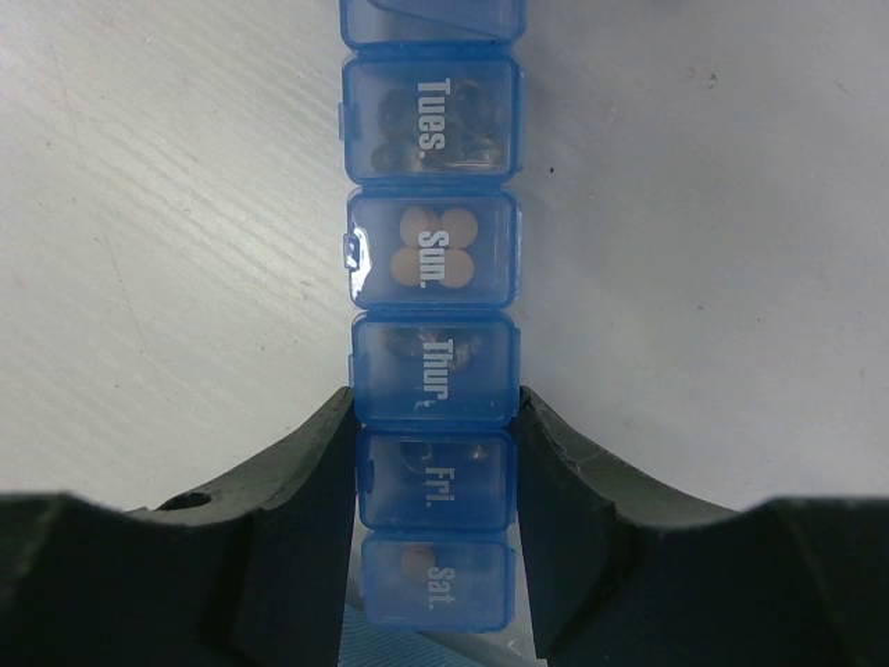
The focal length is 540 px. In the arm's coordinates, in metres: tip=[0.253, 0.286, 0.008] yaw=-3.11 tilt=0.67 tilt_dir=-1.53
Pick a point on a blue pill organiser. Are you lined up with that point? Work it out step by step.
Blue pill organiser: pixel (427, 371)
Where the gripper would land, going straight down: (437, 396)
Offset right in the picture ~ -0.003 m
Offset up in the picture ~ 0.013 m
Picture right, in the arm's axes = (cos(yaw), sin(yaw)) = (cos(-3.11), sin(-3.11)) = (-1.000, -0.032)
Picture up, in the arm's axes = (-sin(yaw), cos(yaw)) = (0.032, -1.000)
Move = offset right * picture right + offset up * picture up = -0.003 * (-1.000, -0.032) + 0.013 * (0.032, -1.000) = (0.003, -0.013) m
Goal = tip + move = (0.253, 0.286) + (0.003, -0.013) = (0.256, 0.273) m
Length of the move = sqrt(0.003**2 + (-0.013)**2) = 0.013 m
Lined up (within 0.02 m)? 0.013 < 0.02, so yes
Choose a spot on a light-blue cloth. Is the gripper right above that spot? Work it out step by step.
Light-blue cloth: pixel (366, 646)
Where the gripper would land, going straight down: (437, 396)
Offset right in the picture ~ -0.020 m
Offset up in the picture ~ -0.071 m
Picture right, in the arm's axes = (cos(yaw), sin(yaw)) = (cos(-3.11), sin(-3.11)) = (-1.000, -0.032)
Picture up, in the arm's axes = (-sin(yaw), cos(yaw)) = (0.032, -1.000)
Move = offset right * picture right + offset up * picture up = -0.020 * (-1.000, -0.032) + (-0.071) * (0.032, -1.000) = (0.018, 0.072) m
Goal = tip + move = (0.253, 0.286) + (0.018, 0.072) = (0.271, 0.358) m
Length of the move = sqrt(0.018**2 + 0.072**2) = 0.074 m
Lined up (within 0.02 m)? 0.074 >= 0.02, so no
